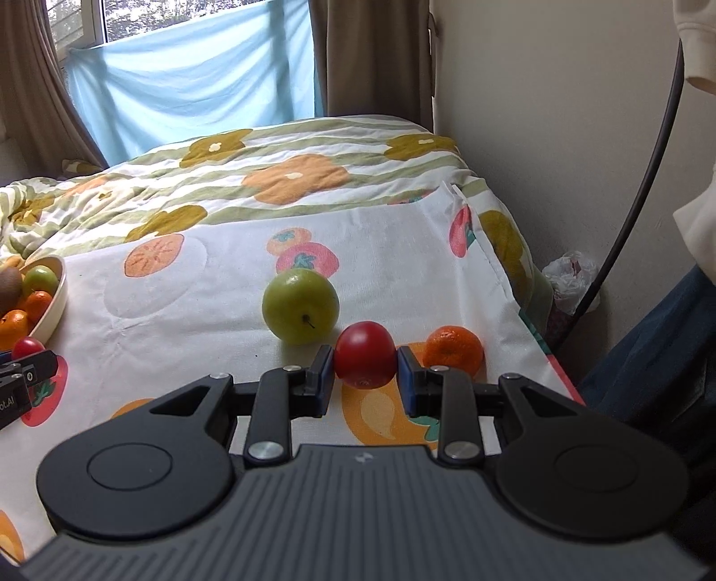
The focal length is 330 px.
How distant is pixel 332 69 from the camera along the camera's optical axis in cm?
121.1

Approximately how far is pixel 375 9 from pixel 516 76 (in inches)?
28.56

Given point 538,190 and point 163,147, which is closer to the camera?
point 538,190

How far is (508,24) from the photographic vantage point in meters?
0.678

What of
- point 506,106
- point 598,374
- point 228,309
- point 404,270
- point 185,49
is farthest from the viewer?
point 185,49

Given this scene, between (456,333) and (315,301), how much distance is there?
0.094 m

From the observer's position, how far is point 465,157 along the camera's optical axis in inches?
46.12

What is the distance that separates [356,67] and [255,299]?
1.306 m

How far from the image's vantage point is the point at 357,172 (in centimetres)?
86.1

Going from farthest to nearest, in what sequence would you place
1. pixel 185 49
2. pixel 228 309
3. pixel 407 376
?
pixel 185 49, pixel 228 309, pixel 407 376

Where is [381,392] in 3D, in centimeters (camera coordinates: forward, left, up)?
(20.9, -1.2, -7.6)

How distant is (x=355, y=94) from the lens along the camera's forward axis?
1.306m

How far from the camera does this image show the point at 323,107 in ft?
4.600

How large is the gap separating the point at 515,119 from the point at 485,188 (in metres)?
0.331

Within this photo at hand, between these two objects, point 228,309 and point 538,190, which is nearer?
point 228,309

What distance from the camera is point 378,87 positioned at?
1304 millimetres

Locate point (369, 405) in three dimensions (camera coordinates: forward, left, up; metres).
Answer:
(0.203, -0.005, -0.083)

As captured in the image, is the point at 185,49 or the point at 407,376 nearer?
the point at 407,376

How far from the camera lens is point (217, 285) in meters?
0.293

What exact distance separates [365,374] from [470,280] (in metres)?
0.158

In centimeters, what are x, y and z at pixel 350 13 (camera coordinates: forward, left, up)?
(103.8, 5.0, 106.0)

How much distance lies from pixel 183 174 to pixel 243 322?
930 mm

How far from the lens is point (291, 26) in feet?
3.858
